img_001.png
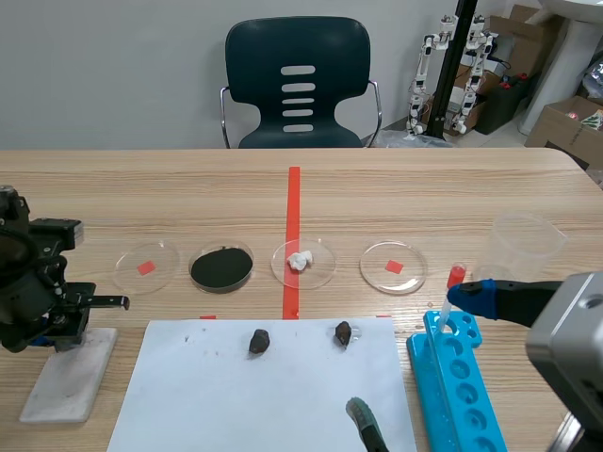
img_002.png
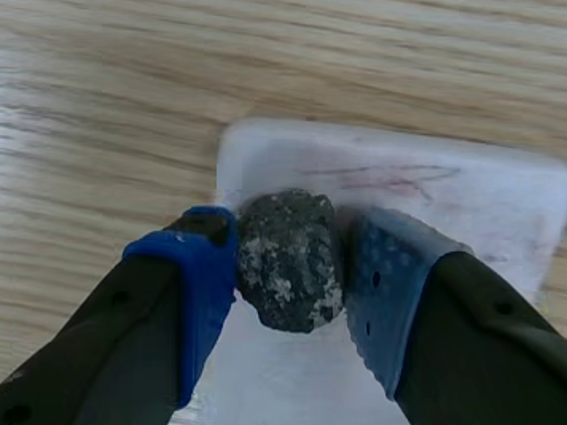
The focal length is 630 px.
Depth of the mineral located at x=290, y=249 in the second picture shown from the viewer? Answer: About 12.8 centimeters.
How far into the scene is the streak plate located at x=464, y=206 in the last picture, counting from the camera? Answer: About 12.3 centimeters.
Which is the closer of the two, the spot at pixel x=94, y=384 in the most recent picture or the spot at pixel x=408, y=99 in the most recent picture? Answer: The spot at pixel x=94, y=384 in the most recent picture.
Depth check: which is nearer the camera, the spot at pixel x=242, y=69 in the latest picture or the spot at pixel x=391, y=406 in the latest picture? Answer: The spot at pixel x=242, y=69 in the latest picture.
